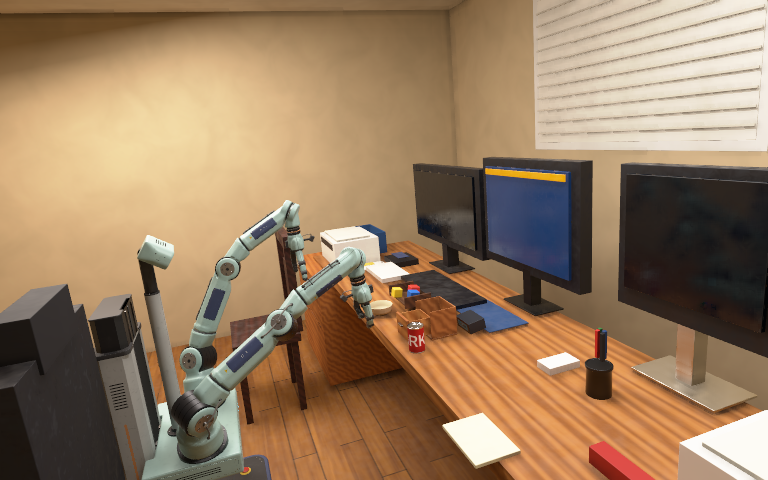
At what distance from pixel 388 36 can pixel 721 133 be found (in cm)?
288.4

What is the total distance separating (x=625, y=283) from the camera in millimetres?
1685

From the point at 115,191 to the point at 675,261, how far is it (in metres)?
3.836

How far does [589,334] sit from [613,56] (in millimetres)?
1699

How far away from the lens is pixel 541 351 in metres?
1.868

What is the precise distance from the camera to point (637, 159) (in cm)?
270.2

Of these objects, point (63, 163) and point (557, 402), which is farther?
point (63, 163)

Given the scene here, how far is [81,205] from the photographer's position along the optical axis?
372.9 cm

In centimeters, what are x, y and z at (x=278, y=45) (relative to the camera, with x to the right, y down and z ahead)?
(-88.1, -162.4, 399.1)

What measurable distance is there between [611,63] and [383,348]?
2.274 metres

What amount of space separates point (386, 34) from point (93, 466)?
3.919 metres

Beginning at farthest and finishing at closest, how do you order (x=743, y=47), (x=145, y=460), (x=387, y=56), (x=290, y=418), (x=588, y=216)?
(x=387, y=56), (x=290, y=418), (x=743, y=47), (x=588, y=216), (x=145, y=460)

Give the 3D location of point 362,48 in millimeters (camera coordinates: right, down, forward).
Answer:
(-190, -1692, 4223)

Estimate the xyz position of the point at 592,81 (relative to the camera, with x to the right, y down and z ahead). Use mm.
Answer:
(1273, -967, 2918)

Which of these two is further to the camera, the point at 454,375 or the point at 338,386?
the point at 338,386

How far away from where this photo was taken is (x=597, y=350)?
1520 millimetres

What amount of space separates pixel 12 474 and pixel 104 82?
11.148 ft

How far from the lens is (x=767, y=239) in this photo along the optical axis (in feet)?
3.996

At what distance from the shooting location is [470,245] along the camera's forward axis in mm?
2697

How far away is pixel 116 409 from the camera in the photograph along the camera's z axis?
1614 mm

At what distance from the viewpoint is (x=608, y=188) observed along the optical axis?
9.638 feet

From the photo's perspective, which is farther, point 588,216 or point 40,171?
point 40,171

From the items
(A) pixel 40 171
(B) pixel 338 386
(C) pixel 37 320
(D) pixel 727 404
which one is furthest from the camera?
(A) pixel 40 171
